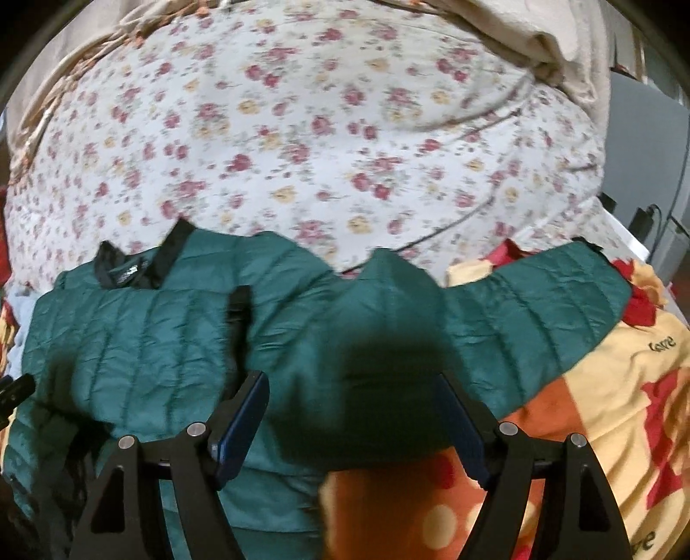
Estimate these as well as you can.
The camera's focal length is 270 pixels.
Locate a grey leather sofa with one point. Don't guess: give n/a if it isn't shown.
n/a
